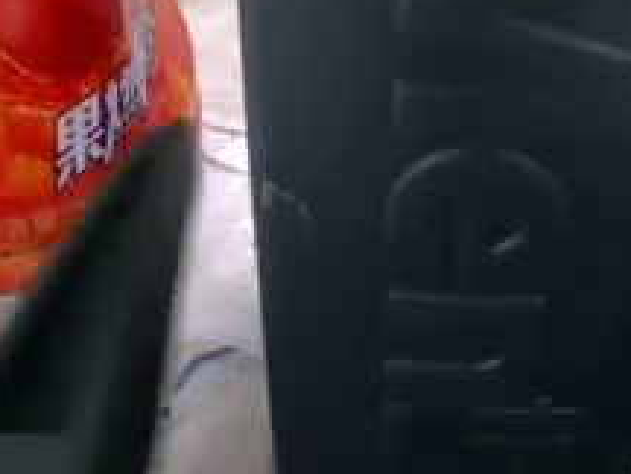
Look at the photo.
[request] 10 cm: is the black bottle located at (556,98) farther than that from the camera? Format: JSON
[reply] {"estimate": false}
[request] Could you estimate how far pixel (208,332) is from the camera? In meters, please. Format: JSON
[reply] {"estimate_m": 0.153}
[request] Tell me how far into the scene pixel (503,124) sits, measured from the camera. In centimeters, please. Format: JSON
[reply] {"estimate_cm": 6.0}
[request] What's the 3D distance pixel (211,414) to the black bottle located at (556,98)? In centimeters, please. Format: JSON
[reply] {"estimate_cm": 9.4}
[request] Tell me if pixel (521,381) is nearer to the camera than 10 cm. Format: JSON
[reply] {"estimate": true}
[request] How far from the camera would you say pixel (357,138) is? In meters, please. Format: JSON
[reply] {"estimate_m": 0.062}
